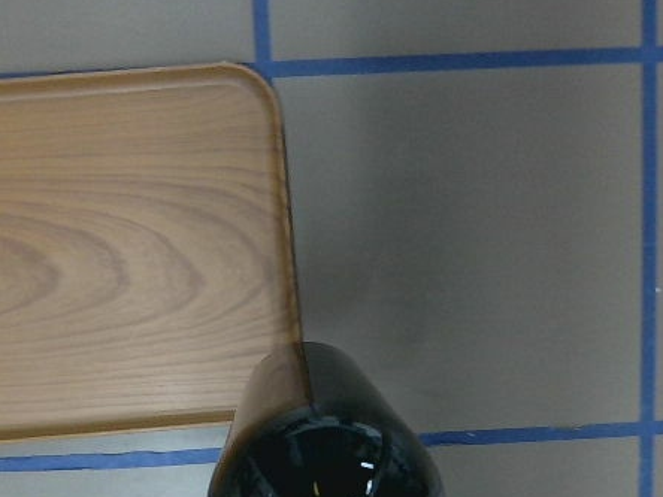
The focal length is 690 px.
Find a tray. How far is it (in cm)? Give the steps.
Position in the image: (51, 255)
Edges: (32, 79), (62, 434)
Size in the image = √((62 − 32)² + (434 − 79)²) = 356 px
Physical size ≈ 22.4 cm
Distance = focal length × physical size / size in the image = 690 × 22.4 / 356 = 43.4 cm
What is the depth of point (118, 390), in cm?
45.0
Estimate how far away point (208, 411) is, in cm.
45.2
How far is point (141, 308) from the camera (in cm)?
44.3
